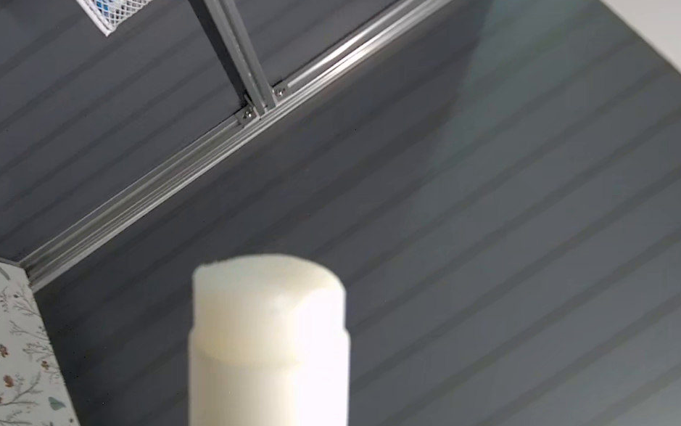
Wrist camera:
What depth would a depth sensor at the camera report for the spot at pixel (227, 157), in inches? Reply in plain English.
From where the picture was taken, the spot at pixel (227, 157) is about 30.0 inches away.
Which sits in front relative to the camera, the spot at pixel (300, 390) or the spot at pixel (149, 250)? Reply in plain English.
Checking the spot at pixel (300, 390) against the spot at pixel (149, 250), the one with less depth is the spot at pixel (300, 390).
For this image, determine the depth of the spot at pixel (471, 414). Measure in inches. Reply in plain English.
The spot at pixel (471, 414) is at a depth of 24.8 inches.
Find the distance between the spot at pixel (114, 391) and the camera. Measure in inches. Reply in plain English.
The camera sees the spot at pixel (114, 391) at a depth of 26.7 inches.
i need the depth for the spot at pixel (626, 195)
Measure in inches. Reply in plain English.
The image puts the spot at pixel (626, 195) at a depth of 27.0 inches.
So how far is the spot at pixel (149, 250) from the spot at pixel (300, 390), in inches? Reply in plain English.
The estimated distance from the spot at pixel (300, 390) to the spot at pixel (149, 250) is 29.0 inches.
How far off is the spot at pixel (80, 395) from whoever took this picture, in inches? Reply in plain English.
The spot at pixel (80, 395) sits 26.8 inches from the camera.
